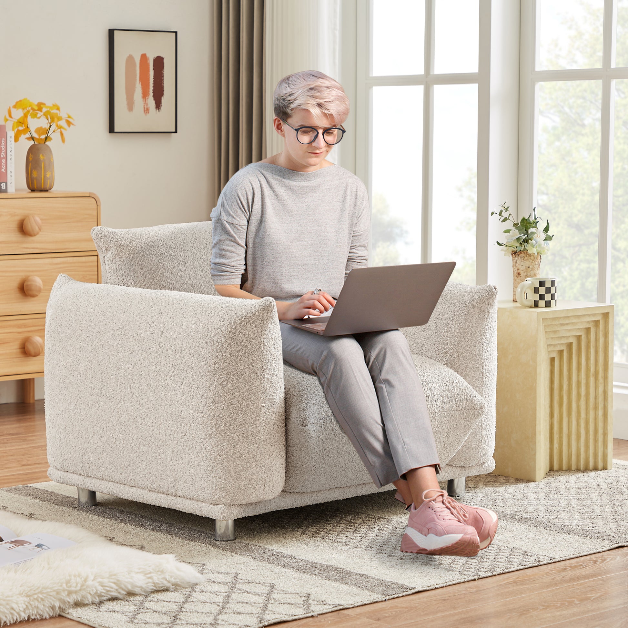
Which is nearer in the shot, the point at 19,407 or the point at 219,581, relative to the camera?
the point at 219,581

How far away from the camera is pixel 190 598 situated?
3.37 meters

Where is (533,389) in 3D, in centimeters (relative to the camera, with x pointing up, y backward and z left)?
(-22, -507, -63)

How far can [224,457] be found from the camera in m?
3.85

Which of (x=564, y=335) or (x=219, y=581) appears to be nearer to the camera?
(x=219, y=581)

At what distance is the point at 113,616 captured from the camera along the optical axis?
3.24m

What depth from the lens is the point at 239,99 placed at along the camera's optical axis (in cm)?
768

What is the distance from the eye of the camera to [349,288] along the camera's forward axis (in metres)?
3.76

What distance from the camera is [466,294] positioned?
4638 millimetres

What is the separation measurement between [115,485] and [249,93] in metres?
3.52

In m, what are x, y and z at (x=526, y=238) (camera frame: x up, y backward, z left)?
(0.23, -5.34, -0.64)

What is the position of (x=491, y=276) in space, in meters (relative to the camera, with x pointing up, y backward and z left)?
(0.14, -6.54, -0.66)

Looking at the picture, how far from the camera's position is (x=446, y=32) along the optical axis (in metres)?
6.91

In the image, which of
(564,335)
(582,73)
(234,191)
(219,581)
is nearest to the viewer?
(219,581)

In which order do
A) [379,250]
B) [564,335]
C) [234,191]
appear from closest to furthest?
1. [234,191]
2. [564,335]
3. [379,250]

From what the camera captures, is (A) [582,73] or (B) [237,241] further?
(A) [582,73]

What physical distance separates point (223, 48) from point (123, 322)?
3.67 metres

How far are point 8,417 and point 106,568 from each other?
10.9 feet

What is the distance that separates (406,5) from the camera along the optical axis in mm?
7145

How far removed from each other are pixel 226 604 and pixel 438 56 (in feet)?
13.2

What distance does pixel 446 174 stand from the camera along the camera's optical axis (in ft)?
23.1

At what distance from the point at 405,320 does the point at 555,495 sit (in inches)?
35.0

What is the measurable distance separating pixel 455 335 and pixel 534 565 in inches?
40.3
